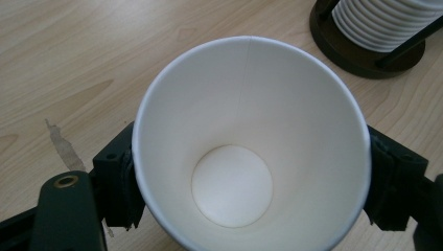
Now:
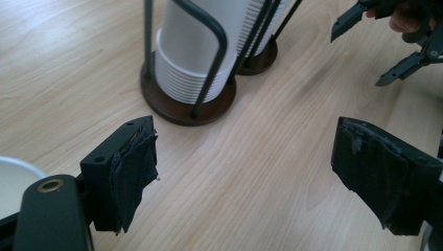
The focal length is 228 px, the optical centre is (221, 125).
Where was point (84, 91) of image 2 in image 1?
[254, 28]
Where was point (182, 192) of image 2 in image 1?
hidden
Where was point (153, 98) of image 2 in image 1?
[332, 41]
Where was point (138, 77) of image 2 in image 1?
[306, 20]
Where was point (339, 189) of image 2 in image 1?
out of view
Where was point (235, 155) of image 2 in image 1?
[425, 118]
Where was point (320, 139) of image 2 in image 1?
out of view
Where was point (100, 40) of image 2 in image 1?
out of view
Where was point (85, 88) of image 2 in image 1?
[255, 25]
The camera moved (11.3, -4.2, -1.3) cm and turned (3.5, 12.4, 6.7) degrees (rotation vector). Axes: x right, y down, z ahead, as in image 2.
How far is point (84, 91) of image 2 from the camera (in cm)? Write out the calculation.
Match in image 1: (254, 28)
Lens distortion: small
With the camera's turn undone = (254, 28) rotated by (-3.5, -12.4, -6.7) degrees = (194, 44)
Parallax in x = 194 − 84 = 110 px
Pixels from centre = 194 − 221 = -27 px
Depth = (focal length × move right − pixels from centre × move ahead) / parallax = (228 × 11.3 − (-27) × (-1.3)) / 110 = (2576.4 − 35.1) / 110 = 2541.3 / 110 = 23.1 cm
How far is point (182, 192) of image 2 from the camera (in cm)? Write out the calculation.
Match in image 1: hidden, so can't triangulate
Estimated depth ≈ 20.8 cm
